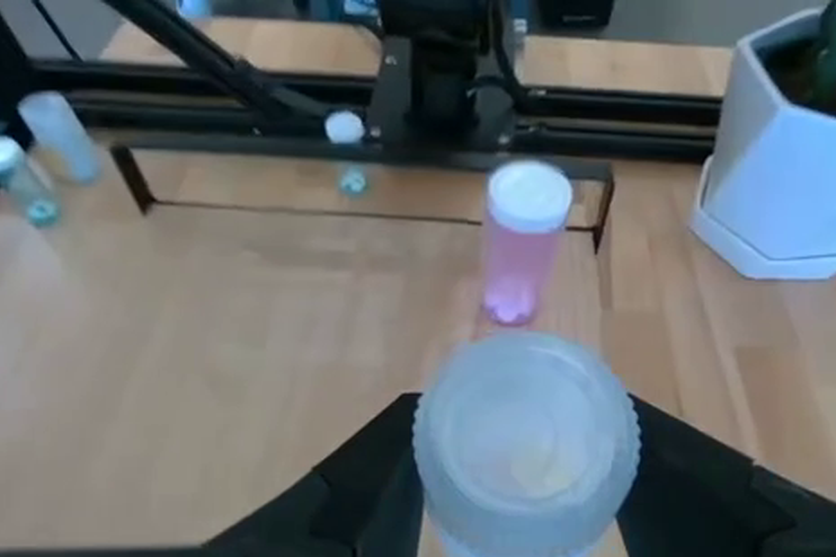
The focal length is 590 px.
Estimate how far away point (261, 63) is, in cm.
57.5
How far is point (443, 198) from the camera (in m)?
0.476
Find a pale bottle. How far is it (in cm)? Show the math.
Location: (524, 457)
Endpoints: (434, 383), (603, 534)
Apparent size = sqrt((603 - 434)^2 + (534 - 383)^2) = 227 px
Real size ≈ 3.2 cm
Distance = focal length * real size / apparent size = 590 * 3.2 / 227 = 8.3 cm
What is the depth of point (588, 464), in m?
0.082
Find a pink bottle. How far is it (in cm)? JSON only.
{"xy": [520, 250], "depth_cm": 19.1}
